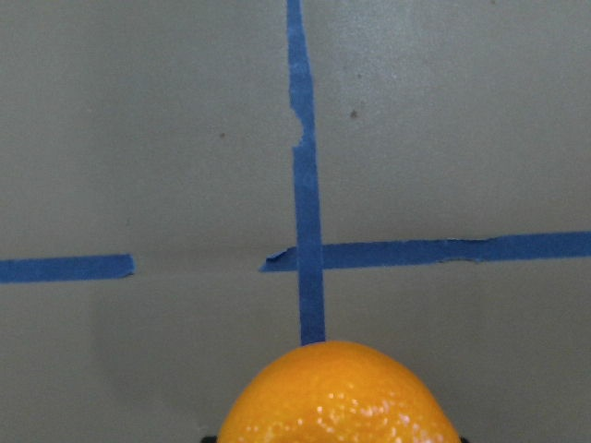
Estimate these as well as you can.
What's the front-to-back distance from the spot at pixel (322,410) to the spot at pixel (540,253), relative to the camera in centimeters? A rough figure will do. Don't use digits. four centimetres
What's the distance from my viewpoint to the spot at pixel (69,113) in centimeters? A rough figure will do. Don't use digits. eighteen centimetres
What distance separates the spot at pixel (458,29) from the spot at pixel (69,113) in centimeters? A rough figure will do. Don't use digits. seventeen centimetres
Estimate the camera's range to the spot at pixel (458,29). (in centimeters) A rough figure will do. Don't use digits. eighteen centimetres
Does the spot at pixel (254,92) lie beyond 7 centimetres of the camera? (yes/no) yes
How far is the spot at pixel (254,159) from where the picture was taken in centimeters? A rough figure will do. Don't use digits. eighteen centimetres
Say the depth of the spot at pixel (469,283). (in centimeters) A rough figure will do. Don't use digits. seventeen centimetres
